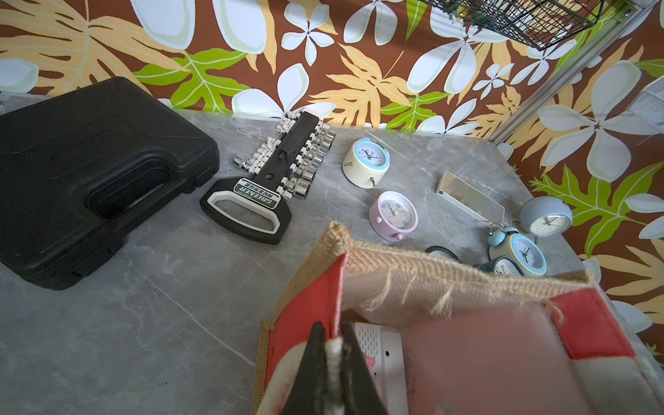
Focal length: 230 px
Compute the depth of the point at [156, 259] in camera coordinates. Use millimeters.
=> ~295 mm
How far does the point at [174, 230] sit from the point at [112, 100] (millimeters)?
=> ~188 mm
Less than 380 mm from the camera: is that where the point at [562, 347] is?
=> yes
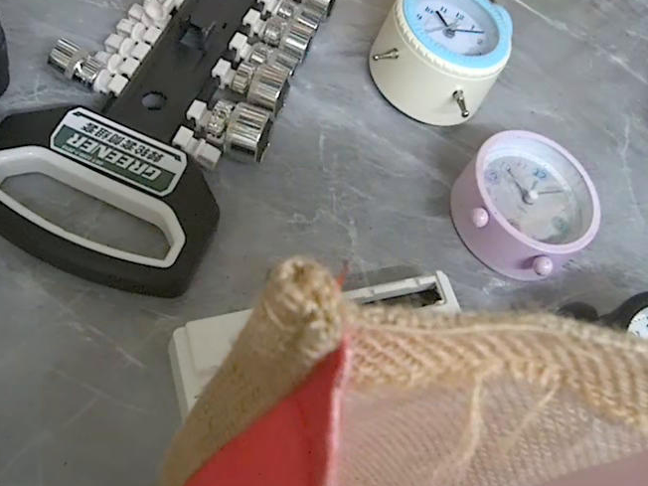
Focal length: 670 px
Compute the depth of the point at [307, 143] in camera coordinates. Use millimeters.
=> ~423 mm
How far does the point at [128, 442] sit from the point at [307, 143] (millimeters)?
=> ~199 mm
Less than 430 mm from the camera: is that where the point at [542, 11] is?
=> no
